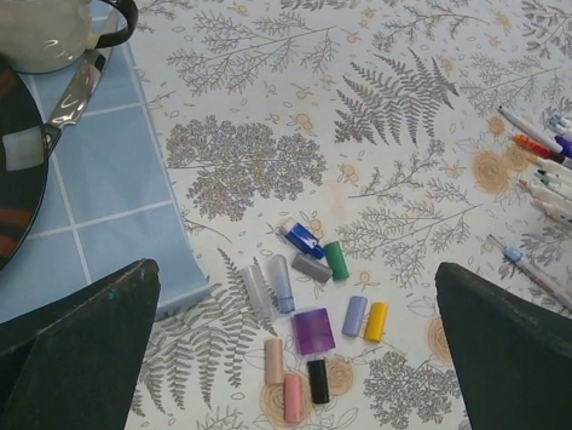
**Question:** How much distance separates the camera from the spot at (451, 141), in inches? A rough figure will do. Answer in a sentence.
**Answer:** The depth of the spot at (451, 141) is 18 in.

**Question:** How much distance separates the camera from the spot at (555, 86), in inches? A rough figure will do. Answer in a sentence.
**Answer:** The depth of the spot at (555, 86) is 21 in.

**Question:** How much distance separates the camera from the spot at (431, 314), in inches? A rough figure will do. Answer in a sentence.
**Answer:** The depth of the spot at (431, 314) is 15 in.

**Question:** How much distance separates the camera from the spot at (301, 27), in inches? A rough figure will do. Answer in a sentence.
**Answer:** The depth of the spot at (301, 27) is 17 in.

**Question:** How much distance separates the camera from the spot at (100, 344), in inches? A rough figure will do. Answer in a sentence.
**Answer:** The depth of the spot at (100, 344) is 4 in.

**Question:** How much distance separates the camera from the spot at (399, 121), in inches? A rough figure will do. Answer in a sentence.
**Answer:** The depth of the spot at (399, 121) is 17 in.

